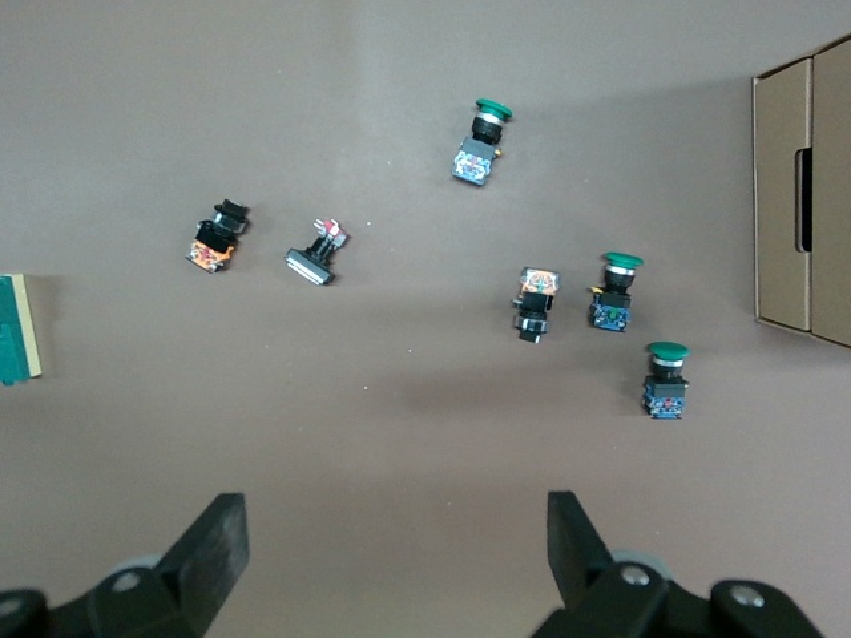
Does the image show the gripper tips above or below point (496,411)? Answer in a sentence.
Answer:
The gripper tips appear below point (496,411) in the image.
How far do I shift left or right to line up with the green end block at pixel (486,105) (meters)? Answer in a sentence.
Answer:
Centering the tool tip on the green end block at pixel (486,105) calls for a sideways translation of 0.070 meters to the right.
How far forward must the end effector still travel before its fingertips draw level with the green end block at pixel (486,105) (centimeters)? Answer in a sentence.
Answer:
Projected onto the approach axis, the distance from the fingertips to the green end block at pixel (486,105) comes to 36.6 centimeters.
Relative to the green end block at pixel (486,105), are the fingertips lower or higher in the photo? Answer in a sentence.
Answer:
In the photo, the fingertips appear lower than the green end block at pixel (486,105).
